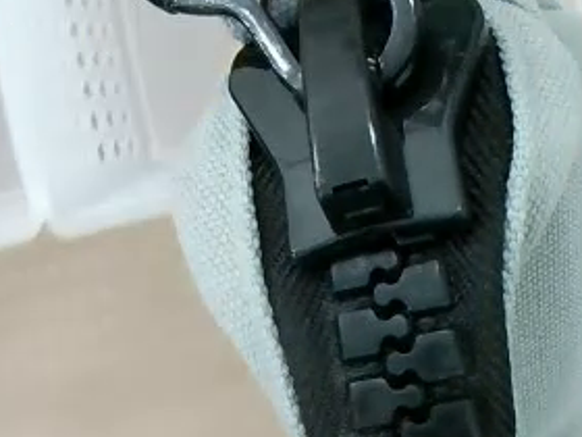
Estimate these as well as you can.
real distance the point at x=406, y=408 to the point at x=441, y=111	3.5 centimeters
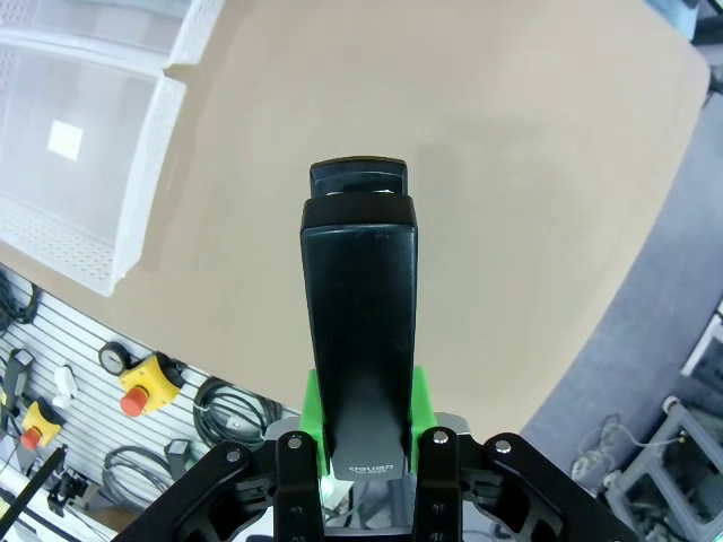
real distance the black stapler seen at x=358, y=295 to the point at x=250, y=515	7.1 centimeters
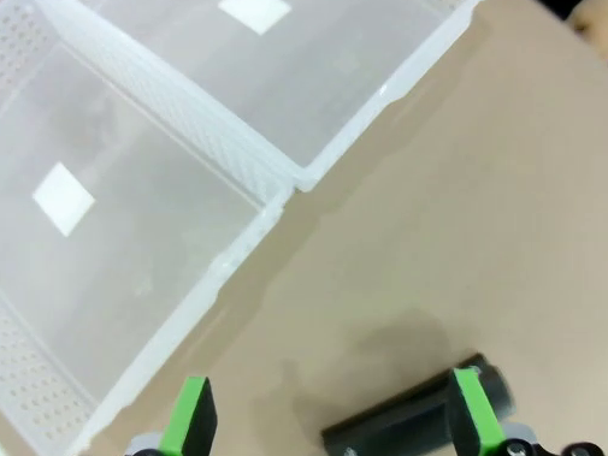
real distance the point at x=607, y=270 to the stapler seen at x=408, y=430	19.9 centimeters
